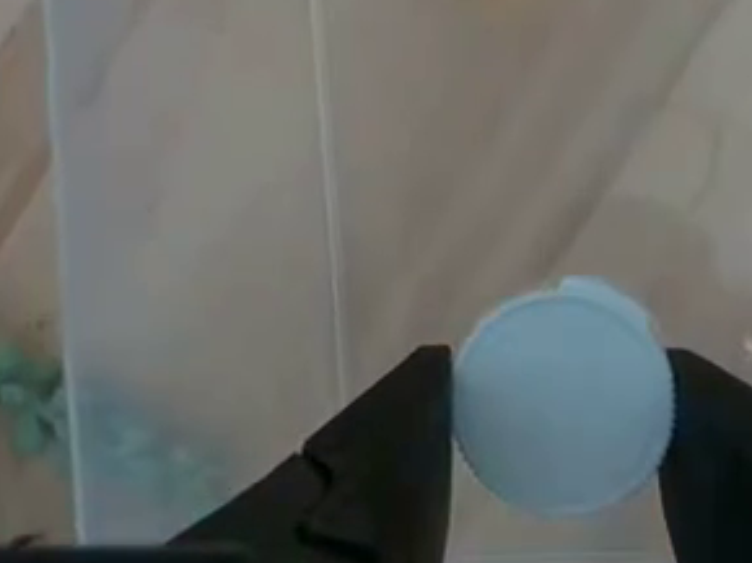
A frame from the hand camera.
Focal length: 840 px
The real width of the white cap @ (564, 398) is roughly 2.6 cm.
